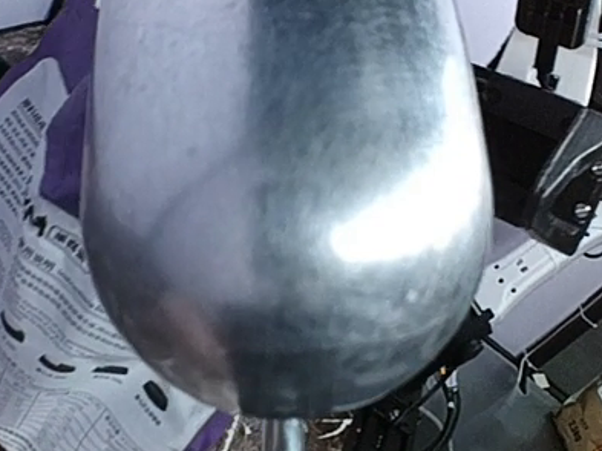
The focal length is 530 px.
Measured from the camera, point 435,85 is 6.2 centimeters away.
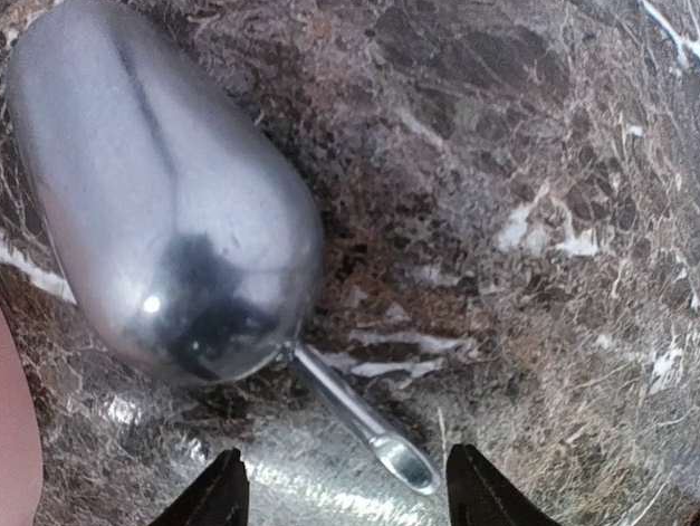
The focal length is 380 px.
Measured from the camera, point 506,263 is 11.0 centimeters away.
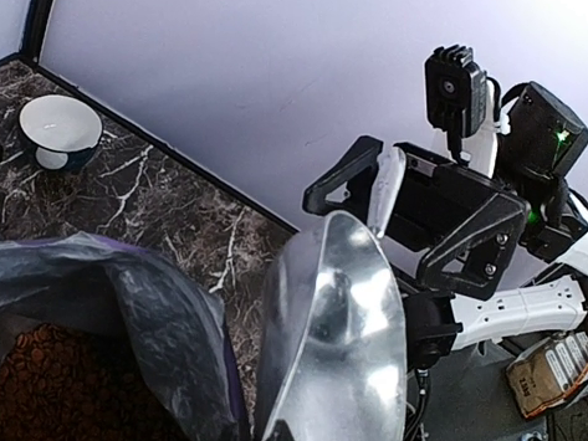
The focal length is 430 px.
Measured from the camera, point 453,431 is 58.7 centimeters away.
